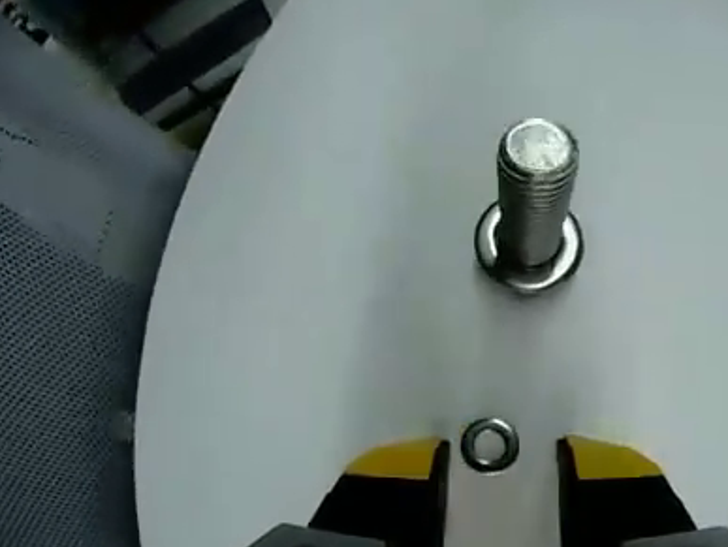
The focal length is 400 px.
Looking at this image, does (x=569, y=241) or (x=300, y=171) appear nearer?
(x=569, y=241)

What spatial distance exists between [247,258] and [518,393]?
12.9cm

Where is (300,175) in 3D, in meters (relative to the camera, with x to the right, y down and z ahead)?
(-0.033, -0.046, 0.189)

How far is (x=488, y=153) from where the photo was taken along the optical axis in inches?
6.31

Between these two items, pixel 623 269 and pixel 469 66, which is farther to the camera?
pixel 469 66

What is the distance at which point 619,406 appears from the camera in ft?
0.356

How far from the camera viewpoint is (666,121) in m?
0.138

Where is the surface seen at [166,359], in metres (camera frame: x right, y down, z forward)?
(-0.101, 0.041, 0.178)

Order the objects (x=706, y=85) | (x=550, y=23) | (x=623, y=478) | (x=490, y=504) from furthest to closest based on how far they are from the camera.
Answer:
(x=550, y=23) → (x=706, y=85) → (x=490, y=504) → (x=623, y=478)

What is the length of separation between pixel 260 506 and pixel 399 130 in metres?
0.176

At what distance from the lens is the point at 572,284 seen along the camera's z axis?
0.129 metres

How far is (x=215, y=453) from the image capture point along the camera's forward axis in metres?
0.153

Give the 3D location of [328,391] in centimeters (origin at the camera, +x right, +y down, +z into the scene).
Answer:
(-1.5, 4.4, 14.5)

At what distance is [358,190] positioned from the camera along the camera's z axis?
0.174 meters

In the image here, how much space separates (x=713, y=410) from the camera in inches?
3.69

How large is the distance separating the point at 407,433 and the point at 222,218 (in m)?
0.136

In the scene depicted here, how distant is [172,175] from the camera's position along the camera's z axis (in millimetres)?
231

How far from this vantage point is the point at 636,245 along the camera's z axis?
0.125m

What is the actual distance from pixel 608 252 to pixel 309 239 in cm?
12.3

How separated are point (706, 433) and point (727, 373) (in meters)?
0.025

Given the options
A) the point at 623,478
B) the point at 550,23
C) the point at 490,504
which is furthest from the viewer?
the point at 550,23

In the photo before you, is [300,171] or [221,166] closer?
[300,171]

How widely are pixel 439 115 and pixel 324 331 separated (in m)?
0.111
